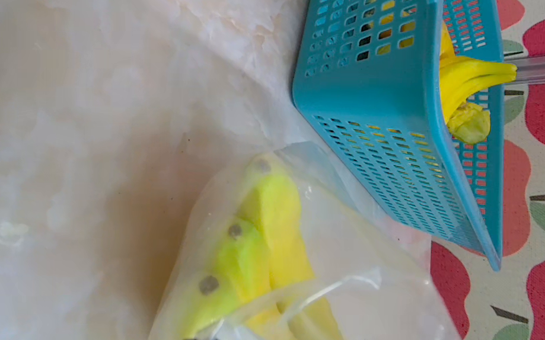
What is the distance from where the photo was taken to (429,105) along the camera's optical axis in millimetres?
231

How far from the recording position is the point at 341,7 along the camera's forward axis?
0.969 feet

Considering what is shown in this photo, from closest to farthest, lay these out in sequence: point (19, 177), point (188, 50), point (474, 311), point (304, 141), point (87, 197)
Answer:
point (19, 177) → point (87, 197) → point (188, 50) → point (304, 141) → point (474, 311)

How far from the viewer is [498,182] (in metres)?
0.51

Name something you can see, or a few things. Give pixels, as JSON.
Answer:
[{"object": "bananas", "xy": [259, 253]}]

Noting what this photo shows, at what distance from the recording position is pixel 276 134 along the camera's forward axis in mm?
296

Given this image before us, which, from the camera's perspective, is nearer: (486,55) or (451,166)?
(451,166)

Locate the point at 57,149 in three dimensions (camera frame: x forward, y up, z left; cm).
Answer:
(14.6, 0.7, 8.6)

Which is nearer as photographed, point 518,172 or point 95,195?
point 95,195

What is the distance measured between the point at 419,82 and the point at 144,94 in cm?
15.1

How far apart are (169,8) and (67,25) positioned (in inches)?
2.49

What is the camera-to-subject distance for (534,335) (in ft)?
2.27

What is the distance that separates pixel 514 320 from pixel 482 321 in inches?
1.64

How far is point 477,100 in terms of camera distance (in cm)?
55.2

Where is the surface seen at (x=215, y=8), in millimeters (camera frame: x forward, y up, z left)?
(231, 92, 35)

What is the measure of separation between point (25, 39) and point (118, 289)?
4.25 inches

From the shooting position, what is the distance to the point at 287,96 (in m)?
0.31

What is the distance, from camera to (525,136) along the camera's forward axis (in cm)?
75.0
